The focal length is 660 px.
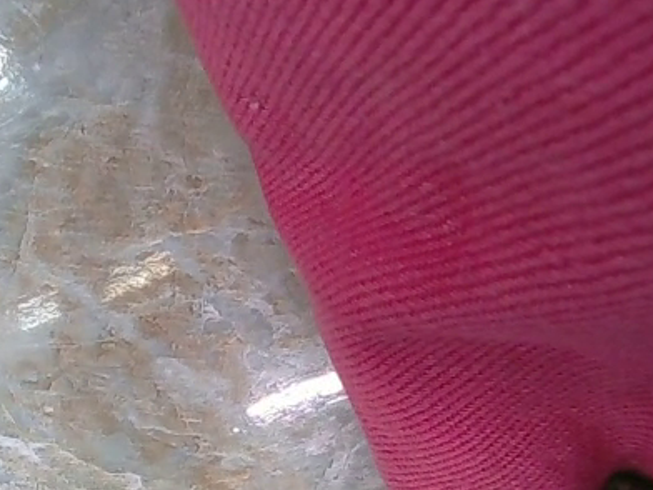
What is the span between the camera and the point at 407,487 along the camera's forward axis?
0.10 metres

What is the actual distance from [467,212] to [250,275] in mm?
52

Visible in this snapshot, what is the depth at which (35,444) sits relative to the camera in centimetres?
12.6

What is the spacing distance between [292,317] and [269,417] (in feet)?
0.08

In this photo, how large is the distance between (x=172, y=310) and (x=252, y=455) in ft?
0.12

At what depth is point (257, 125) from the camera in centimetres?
9.6

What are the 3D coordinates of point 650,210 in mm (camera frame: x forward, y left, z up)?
(64, -30, 3)

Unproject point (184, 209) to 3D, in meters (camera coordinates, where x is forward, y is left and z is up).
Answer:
(0.111, 0.024, 0.006)

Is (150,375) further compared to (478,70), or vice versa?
(150,375)

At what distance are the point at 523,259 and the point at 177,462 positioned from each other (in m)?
0.09

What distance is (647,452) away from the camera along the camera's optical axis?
90 millimetres

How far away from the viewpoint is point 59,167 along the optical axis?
10.5 cm

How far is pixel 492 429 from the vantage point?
9.2 cm

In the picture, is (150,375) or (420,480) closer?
(420,480)

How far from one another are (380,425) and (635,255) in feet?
0.17

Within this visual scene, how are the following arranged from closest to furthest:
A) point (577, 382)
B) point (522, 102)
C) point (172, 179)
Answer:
point (522, 102)
point (577, 382)
point (172, 179)

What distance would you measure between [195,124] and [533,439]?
0.07m

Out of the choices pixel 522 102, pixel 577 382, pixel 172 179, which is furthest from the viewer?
pixel 172 179

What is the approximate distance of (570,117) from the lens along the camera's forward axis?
64mm

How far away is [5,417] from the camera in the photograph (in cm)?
12.3

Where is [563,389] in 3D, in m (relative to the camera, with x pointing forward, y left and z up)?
(0.088, -0.031, -0.019)

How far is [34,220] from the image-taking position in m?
0.11
